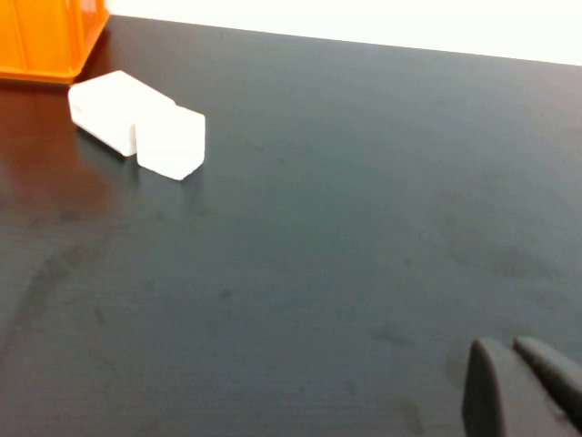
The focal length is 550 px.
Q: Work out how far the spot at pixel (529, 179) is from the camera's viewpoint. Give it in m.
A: Depth: 0.405 meters.
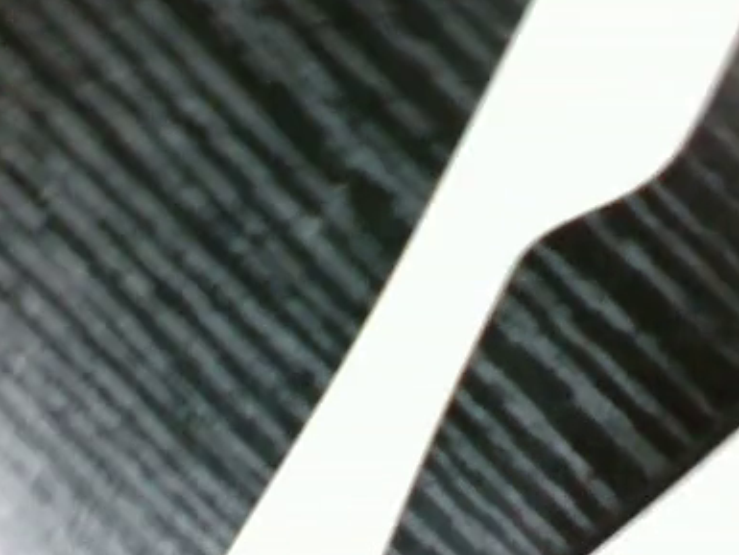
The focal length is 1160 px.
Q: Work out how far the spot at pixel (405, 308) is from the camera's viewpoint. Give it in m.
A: Depth: 0.147 meters.
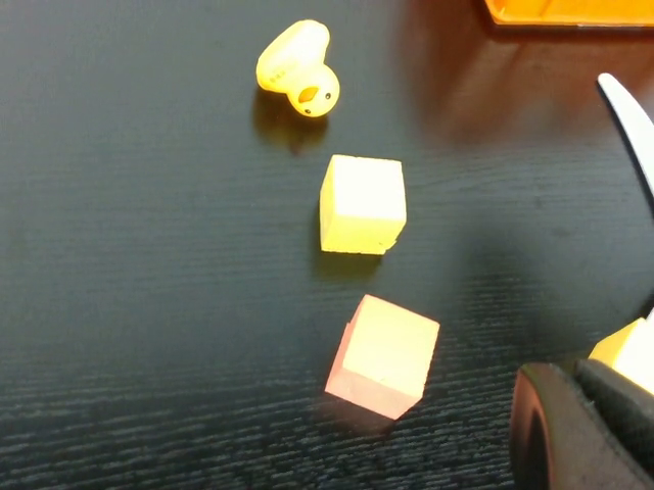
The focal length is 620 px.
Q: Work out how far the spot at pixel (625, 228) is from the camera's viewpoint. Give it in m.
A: Depth: 0.377 meters.
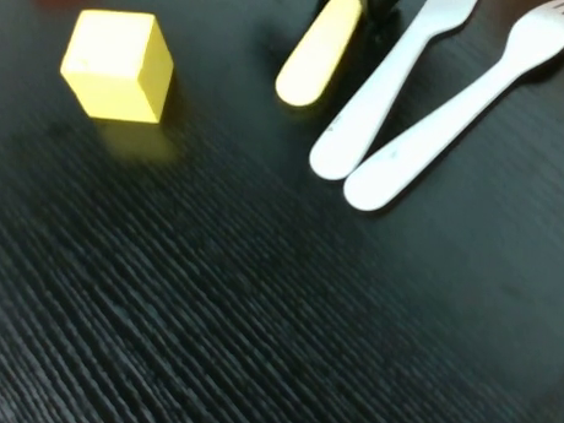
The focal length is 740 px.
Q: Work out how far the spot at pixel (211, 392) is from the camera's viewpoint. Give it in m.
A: Depth: 0.300 meters.
